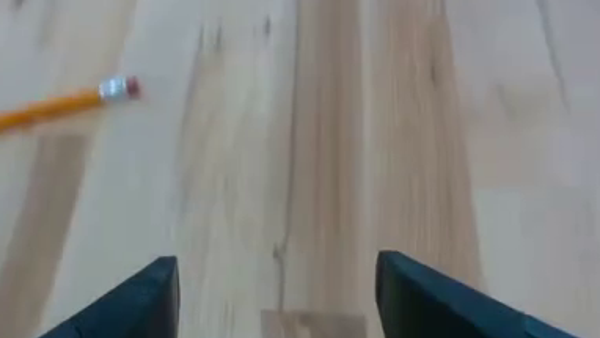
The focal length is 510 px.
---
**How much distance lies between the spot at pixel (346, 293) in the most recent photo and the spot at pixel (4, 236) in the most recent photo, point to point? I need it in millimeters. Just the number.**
155

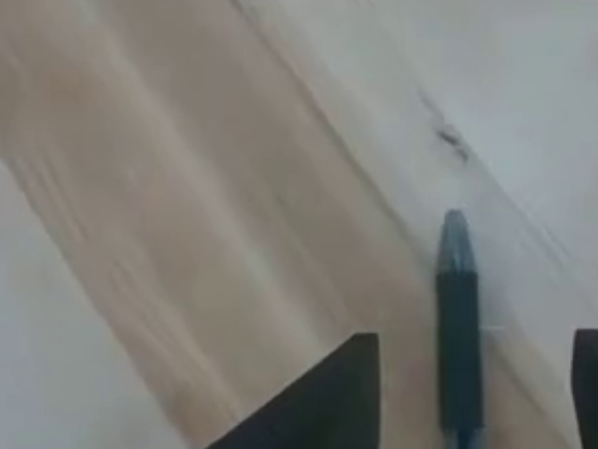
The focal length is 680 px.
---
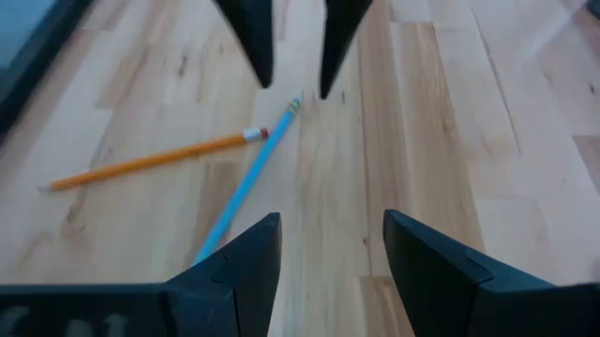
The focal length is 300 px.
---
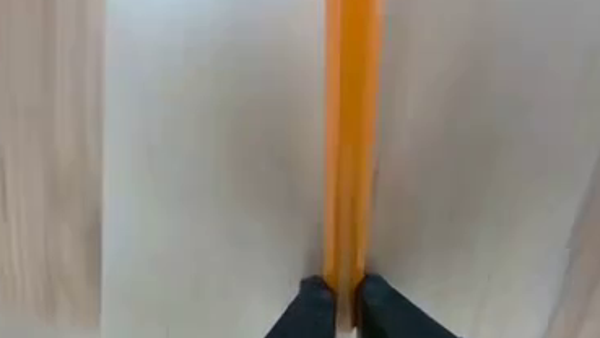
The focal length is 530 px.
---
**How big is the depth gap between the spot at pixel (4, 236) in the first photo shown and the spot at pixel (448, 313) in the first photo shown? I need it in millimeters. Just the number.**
136

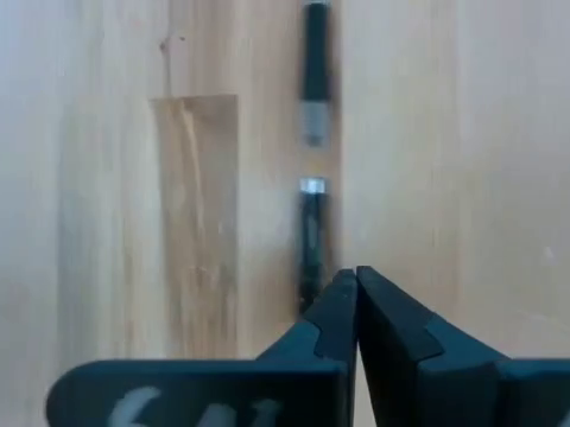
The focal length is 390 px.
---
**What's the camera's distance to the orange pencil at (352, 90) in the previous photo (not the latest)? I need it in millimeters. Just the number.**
98

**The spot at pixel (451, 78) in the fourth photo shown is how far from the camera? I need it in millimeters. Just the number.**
97

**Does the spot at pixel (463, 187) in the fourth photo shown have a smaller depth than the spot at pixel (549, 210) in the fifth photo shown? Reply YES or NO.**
YES

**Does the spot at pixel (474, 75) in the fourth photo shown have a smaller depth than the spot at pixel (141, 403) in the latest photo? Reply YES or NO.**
NO

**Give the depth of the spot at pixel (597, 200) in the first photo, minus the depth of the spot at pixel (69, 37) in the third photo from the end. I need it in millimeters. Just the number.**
-121

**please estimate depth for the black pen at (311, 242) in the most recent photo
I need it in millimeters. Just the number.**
155

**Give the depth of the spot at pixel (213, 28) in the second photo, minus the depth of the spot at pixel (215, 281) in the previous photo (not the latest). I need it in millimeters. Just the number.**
78

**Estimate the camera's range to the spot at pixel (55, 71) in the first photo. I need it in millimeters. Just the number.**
269

